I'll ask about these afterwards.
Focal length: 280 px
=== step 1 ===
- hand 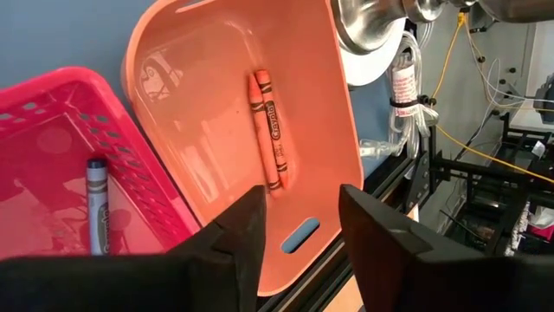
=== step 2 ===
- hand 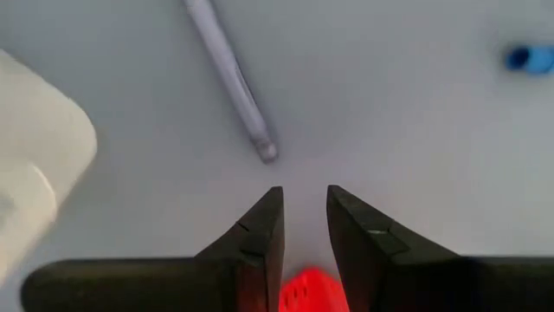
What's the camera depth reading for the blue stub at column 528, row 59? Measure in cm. 11.3 centimeters
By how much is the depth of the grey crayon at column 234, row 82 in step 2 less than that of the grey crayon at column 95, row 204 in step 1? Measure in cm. 2.4 centimeters
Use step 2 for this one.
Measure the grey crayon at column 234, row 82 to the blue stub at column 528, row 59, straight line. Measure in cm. 12.0 centimeters
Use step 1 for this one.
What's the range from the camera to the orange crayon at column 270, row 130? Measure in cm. 19.9 centimeters
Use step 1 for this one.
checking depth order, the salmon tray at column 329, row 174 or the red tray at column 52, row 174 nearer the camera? the red tray
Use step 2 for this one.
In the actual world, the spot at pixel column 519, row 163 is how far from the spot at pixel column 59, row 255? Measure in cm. 24.6 centimeters
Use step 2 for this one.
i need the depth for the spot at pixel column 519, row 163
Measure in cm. 14.3 centimeters
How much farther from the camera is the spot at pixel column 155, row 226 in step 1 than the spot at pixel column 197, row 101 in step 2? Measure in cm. 4.3 centimeters
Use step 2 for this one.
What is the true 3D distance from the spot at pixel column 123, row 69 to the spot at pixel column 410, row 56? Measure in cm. 11.4 centimeters
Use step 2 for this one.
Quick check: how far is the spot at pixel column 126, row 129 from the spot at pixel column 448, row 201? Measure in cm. 16.4 centimeters
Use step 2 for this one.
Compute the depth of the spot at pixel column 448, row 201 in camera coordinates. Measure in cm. 15.1 centimeters
